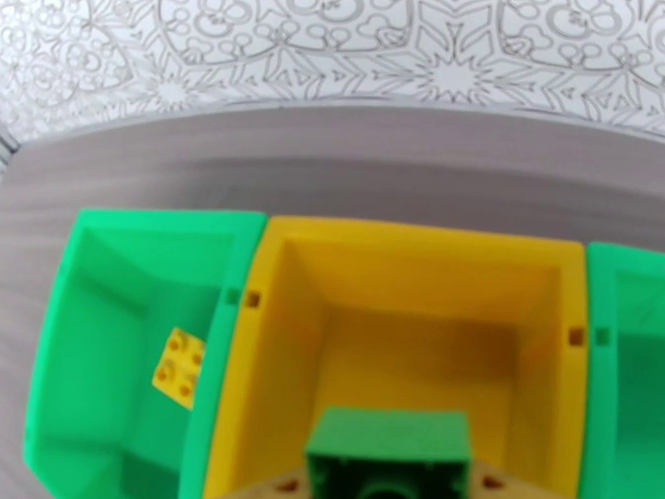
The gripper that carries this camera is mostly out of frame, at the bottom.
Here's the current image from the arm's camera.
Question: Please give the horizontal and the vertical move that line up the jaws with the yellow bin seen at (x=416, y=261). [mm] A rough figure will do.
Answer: right 6 mm, up 19 mm

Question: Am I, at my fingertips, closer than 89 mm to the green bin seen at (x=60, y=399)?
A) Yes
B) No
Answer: B)

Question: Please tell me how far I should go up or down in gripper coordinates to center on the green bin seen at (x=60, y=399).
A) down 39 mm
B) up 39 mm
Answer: A)

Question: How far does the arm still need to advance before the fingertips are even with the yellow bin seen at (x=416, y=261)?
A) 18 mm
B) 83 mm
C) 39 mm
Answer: B)

